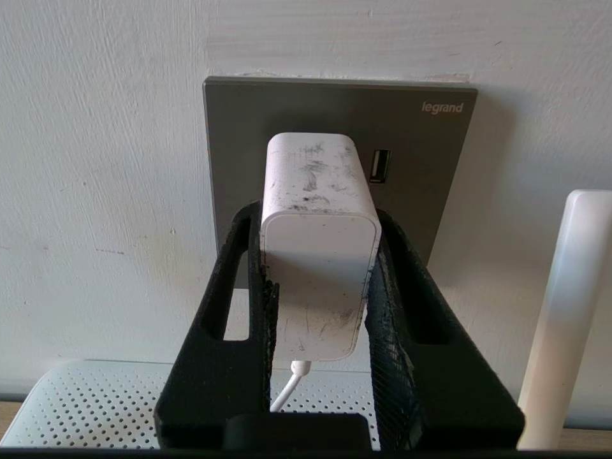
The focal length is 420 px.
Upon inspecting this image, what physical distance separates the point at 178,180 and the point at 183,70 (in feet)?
0.141

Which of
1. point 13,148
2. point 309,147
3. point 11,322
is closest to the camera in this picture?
point 309,147

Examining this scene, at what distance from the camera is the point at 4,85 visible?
0.143 metres

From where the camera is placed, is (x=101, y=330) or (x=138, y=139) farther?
(x=101, y=330)

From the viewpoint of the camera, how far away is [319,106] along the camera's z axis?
0.133 meters

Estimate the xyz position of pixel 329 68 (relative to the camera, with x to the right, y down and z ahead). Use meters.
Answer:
(0.007, -0.053, 0.138)

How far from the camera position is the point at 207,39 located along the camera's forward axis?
0.134 metres

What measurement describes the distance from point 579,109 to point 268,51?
0.357ft

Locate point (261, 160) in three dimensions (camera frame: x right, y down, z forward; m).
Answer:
(-0.016, -0.024, 0.142)

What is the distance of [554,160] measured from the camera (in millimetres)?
159

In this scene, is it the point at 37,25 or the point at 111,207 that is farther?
the point at 111,207

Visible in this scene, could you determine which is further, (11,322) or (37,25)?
(11,322)

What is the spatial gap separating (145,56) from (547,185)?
155 millimetres

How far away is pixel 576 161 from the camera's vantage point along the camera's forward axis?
0.159 metres

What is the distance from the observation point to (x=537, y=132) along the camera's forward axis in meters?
0.153

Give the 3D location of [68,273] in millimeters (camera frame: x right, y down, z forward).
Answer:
(-114, 21, 190)

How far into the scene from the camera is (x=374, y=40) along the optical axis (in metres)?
0.135

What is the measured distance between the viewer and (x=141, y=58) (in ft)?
0.454

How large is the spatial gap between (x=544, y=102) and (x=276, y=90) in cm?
9.3

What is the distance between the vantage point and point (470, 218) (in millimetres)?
172

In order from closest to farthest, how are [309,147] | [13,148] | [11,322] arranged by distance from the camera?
[309,147] → [13,148] → [11,322]

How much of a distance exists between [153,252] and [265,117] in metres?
0.087

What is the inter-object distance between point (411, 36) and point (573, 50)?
52 millimetres
